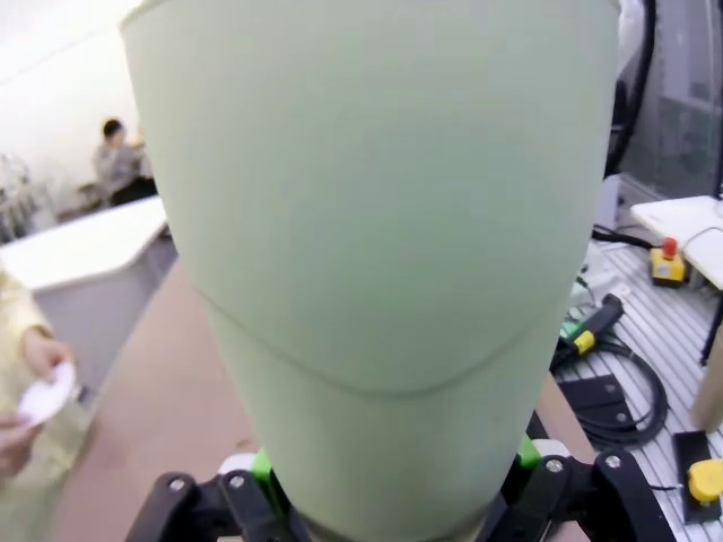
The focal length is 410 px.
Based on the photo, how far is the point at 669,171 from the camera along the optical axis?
2.732 meters

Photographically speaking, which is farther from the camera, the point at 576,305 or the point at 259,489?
the point at 576,305

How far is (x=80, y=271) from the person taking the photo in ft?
3.131

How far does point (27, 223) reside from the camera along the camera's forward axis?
10.721 feet

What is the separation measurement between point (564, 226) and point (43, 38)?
530.2 cm

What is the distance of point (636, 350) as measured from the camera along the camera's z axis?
60.7 centimetres

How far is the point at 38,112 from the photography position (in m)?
3.309

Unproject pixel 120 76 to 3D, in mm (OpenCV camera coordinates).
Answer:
(-2444, -2042, 3318)

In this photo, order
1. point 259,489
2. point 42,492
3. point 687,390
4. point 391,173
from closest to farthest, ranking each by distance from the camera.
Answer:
point 391,173, point 259,489, point 42,492, point 687,390

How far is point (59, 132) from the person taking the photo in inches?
136.11

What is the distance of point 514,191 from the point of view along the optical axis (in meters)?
0.064

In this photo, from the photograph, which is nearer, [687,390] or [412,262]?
[412,262]

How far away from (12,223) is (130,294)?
350.8cm

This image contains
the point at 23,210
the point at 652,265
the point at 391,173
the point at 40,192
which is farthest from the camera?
the point at 40,192

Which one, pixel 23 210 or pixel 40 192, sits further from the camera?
pixel 40 192

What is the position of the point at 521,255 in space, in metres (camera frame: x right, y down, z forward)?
(0.028, -0.004, 0.068)

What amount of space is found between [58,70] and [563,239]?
5.063 metres

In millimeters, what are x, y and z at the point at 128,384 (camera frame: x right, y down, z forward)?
(-338, 155, 518)

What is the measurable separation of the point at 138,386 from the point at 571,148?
0.597 metres

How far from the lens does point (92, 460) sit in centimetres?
39.9

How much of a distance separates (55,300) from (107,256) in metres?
0.238

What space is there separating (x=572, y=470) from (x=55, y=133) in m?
5.077

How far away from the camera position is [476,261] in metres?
0.067
